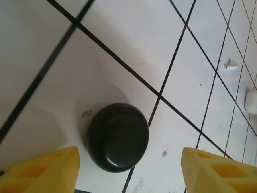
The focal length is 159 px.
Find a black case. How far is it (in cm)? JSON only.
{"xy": [117, 136], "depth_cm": 10.9}
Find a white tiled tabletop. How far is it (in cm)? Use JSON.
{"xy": [132, 36], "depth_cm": 13.9}
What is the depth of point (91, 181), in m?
0.12
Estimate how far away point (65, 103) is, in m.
0.10
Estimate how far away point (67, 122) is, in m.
0.10
